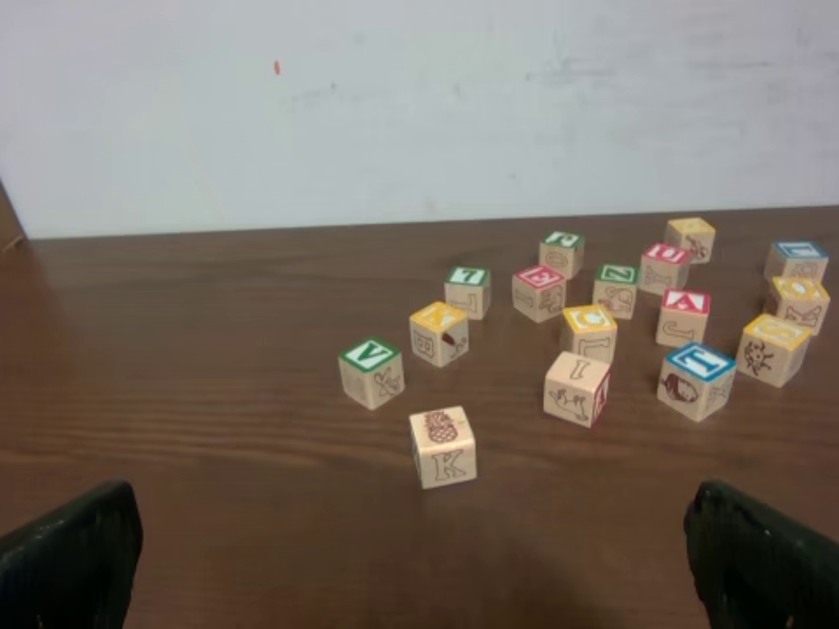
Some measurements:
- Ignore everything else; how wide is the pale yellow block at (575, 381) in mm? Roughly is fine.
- 36 millimetres
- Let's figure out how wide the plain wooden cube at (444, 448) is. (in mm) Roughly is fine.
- 32 millimetres
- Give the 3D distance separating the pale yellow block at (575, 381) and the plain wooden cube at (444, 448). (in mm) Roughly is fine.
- 90 millimetres
